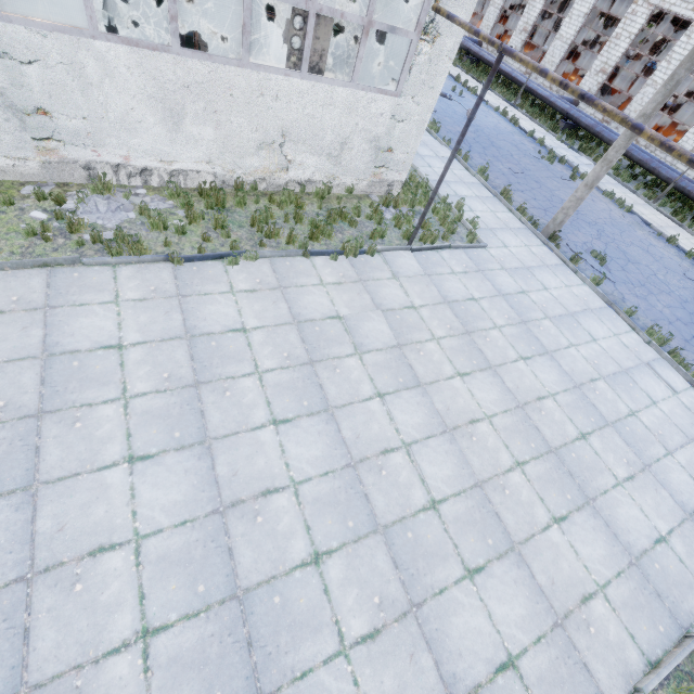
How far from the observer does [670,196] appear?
19.6 meters

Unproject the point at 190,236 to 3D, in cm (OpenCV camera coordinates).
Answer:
(-348, -244, 771)

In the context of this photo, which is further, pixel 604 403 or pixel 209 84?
pixel 604 403

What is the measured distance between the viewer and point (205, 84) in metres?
7.28

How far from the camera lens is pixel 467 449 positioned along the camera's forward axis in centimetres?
626

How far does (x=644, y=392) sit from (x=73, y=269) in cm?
1294

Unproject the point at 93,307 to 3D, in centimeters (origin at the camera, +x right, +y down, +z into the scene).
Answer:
(-437, -68, 598)

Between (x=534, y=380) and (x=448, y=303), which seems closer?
(x=534, y=380)

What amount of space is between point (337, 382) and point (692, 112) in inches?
1991

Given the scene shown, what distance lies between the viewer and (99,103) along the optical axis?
6875 mm

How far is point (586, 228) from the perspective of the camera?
14.4 meters

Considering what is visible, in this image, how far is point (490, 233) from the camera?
1176 centimetres

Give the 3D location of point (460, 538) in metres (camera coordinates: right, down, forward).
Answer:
(1.72, 2.90, 5.26)

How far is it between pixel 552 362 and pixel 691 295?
9555 millimetres

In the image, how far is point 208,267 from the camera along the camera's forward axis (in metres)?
7.29

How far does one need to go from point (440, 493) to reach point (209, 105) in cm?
912

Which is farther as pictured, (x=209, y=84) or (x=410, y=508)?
(x=209, y=84)

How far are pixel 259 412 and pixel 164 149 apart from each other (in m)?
6.64

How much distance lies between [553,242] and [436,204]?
16.0 feet

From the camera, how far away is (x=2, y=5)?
8625 mm

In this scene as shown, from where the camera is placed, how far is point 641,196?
19.3 metres

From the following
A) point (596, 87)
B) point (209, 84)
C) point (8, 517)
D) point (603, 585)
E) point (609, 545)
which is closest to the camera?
point (8, 517)

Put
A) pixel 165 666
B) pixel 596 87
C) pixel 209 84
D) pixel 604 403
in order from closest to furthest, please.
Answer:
pixel 165 666 → pixel 209 84 → pixel 604 403 → pixel 596 87
